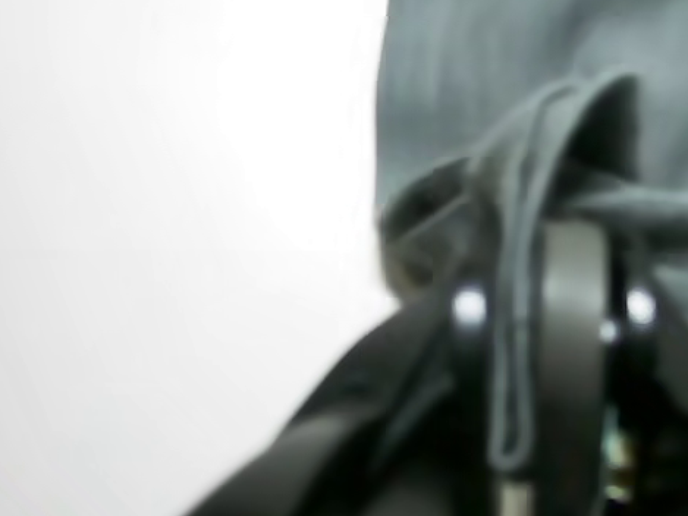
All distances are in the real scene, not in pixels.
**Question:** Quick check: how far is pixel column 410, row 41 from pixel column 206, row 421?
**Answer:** ~109 mm

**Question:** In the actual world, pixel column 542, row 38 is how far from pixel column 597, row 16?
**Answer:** ~14 mm

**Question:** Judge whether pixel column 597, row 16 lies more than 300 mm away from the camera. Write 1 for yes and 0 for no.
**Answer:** 0

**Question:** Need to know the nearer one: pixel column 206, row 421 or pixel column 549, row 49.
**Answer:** Pixel column 549, row 49

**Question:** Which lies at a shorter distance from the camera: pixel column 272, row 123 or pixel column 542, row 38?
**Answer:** Pixel column 542, row 38

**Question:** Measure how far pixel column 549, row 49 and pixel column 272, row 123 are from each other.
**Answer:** ~75 mm

